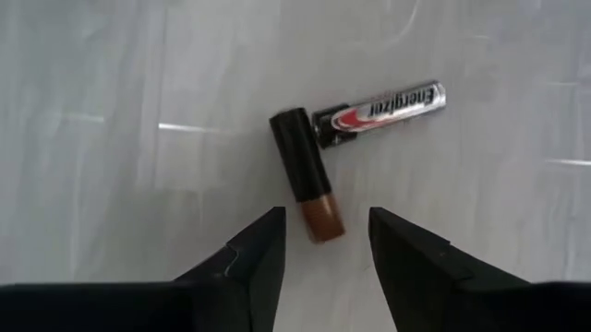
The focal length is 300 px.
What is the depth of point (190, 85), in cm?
11.6
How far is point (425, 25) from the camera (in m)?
0.126
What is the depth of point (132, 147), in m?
0.114
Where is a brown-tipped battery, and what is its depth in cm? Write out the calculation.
Position in the image: (290, 123)
Endpoints: (286, 111), (328, 240)
Size in pixels = √((328 - 286)² + (240 - 111)²) = 136 px
Actual size ≈ 5.0 cm
Depth = focal length × actual size / size in pixels = 300 × 5.0 / 136 = 11.0 cm
